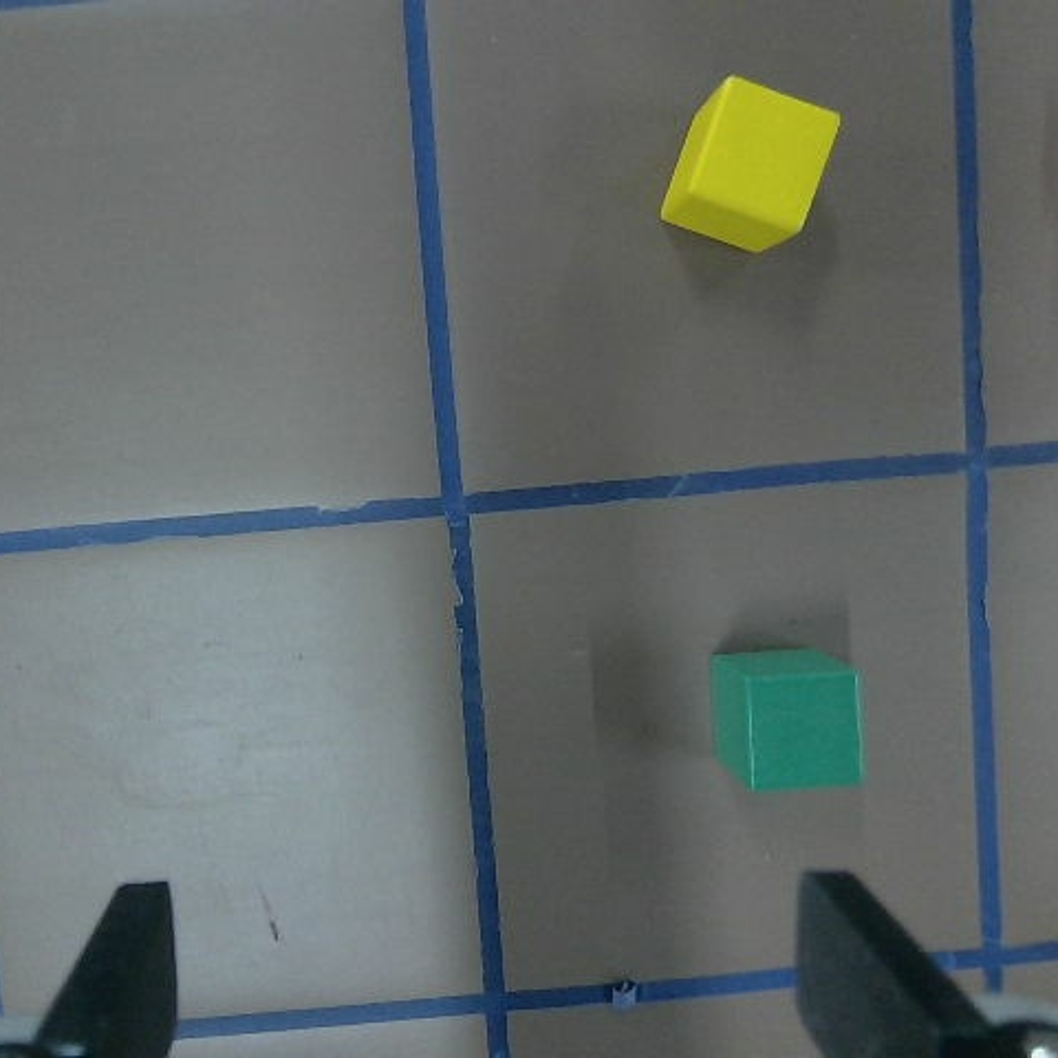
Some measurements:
Input: Cropping away the half of the image with the green block at (785, 704), which half would be kept, right or left? Return JSON.
Output: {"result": "left"}
Input: If the yellow cube at (757, 148) gets towed away from the middle of the image, which side goes last, right or left? Return JSON.
Output: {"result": "left"}
Input: In a NumPy image array indexed as img[row, col] with row 0 at the top, is the row index of the yellow cube at (757, 148) larger than that of the green block at (785, 704)? Return JSON.
Output: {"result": "no"}
Input: Which image direction, right or left, takes a centred tool toward the yellow cube at (757, 148)? Return JSON.
Output: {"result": "right"}
